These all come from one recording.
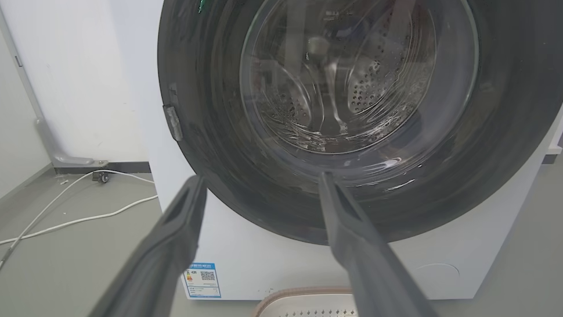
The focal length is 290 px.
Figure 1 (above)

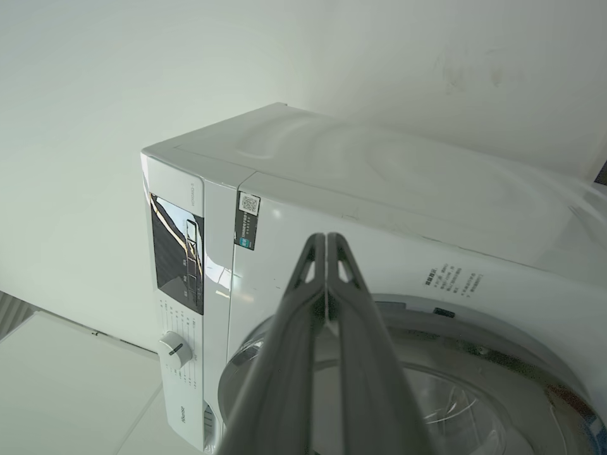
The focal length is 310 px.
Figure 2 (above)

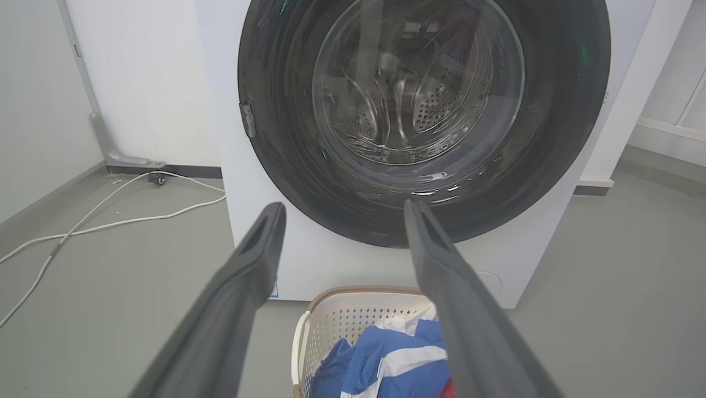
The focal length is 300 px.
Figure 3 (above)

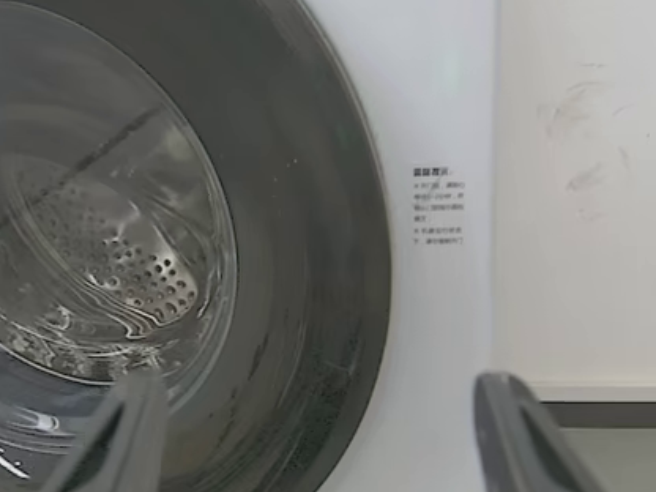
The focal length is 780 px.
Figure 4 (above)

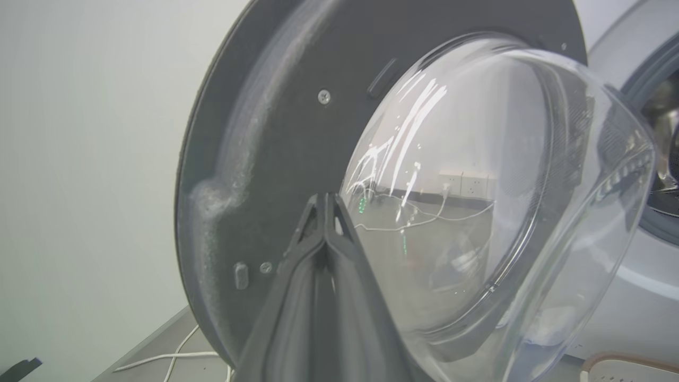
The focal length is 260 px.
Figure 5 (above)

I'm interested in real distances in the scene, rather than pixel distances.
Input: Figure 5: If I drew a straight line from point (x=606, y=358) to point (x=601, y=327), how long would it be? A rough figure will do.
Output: about 66 millimetres
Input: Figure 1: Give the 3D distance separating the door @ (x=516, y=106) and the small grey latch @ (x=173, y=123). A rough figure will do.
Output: about 428 millimetres
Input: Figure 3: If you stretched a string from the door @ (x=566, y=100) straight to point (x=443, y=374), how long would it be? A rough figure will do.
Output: about 440 millimetres
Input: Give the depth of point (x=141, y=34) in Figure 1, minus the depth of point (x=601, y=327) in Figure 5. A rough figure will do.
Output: -86 millimetres
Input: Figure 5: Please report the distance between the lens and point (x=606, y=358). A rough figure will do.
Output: about 434 millimetres
